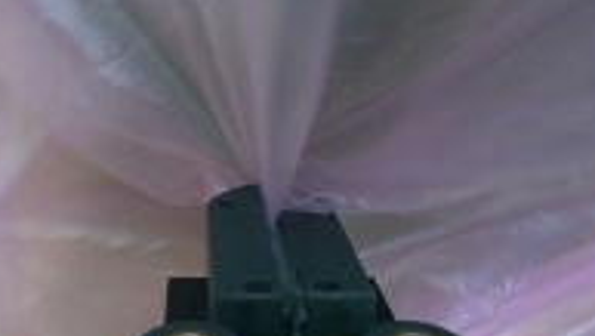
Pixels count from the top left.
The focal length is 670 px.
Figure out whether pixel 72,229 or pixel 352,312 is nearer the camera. pixel 352,312
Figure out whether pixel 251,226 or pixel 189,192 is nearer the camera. pixel 251,226
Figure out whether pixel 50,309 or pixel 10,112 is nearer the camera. pixel 50,309
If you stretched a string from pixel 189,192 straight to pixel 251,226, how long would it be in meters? 0.06
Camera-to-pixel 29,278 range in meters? 0.14
